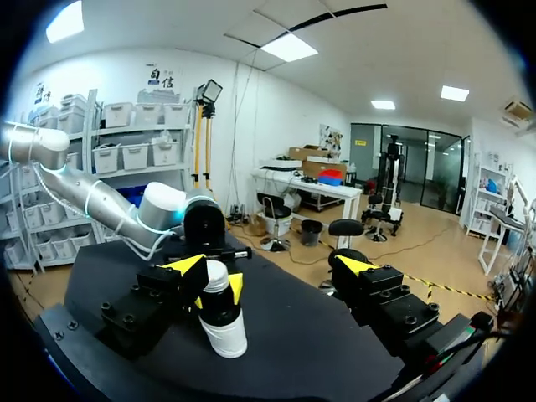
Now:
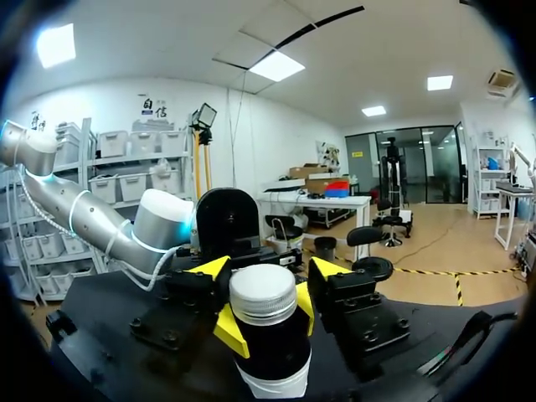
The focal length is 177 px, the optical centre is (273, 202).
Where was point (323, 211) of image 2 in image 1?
[316, 194]
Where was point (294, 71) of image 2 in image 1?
[306, 54]
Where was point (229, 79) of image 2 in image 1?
[239, 55]
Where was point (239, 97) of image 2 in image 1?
[247, 72]
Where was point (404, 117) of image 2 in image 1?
[412, 117]
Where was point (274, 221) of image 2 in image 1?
[265, 199]
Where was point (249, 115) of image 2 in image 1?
[255, 92]
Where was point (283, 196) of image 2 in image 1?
[278, 175]
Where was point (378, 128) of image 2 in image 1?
[385, 121]
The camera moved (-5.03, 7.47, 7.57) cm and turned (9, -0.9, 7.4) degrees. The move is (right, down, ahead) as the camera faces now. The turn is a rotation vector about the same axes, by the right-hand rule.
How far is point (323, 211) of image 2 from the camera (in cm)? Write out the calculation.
Same point in image 1: (316, 194)
Lens distortion: small
Corrected for the turn = (316, 194) rotated by (-9, 0.9, -7.4) degrees = (319, 216)
Shift in y = 216 − 211 = 5 px, too small to triangulate
Depth by eye ≈ 292.8 cm
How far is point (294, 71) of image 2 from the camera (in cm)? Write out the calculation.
Same point in image 1: (306, 54)
Lens distortion: too large to triangulate
Depth by eye ≈ 190.0 cm
